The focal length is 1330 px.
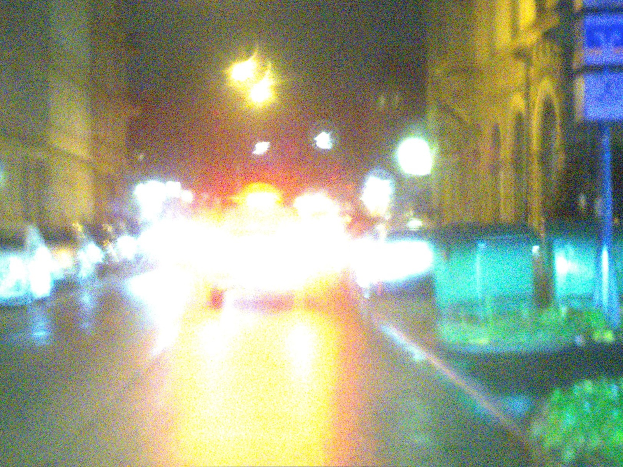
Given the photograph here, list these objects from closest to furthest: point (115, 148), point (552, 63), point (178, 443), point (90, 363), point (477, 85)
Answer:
point (178, 443), point (90, 363), point (552, 63), point (477, 85), point (115, 148)

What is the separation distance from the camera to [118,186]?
7396cm

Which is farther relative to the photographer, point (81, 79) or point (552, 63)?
point (81, 79)

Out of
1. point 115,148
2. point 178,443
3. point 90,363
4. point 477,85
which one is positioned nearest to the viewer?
point 178,443

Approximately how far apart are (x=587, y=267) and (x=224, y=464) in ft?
35.7

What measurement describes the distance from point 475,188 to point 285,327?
23063mm

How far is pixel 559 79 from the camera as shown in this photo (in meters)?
27.3

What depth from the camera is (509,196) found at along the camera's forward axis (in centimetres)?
3510

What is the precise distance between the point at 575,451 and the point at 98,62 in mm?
59157

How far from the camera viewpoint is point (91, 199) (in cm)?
6468

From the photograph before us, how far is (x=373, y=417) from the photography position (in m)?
10.4

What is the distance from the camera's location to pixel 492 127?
35990mm

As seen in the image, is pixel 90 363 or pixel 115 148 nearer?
pixel 90 363

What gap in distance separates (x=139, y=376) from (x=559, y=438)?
5.50 meters

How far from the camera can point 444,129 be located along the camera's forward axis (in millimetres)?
47750

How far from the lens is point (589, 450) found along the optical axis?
27.2 ft

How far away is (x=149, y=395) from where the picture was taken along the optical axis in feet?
38.5

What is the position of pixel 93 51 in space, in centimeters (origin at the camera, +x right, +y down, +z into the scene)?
(-1063, -881, 6476)

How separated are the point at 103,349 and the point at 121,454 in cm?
703

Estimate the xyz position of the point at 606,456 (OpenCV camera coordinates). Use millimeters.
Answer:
(1798, 1351, 8157)

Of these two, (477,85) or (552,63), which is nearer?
(552,63)

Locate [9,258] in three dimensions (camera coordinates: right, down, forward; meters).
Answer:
(-5.55, 0.46, 24.46)

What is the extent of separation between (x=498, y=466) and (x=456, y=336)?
27.0ft
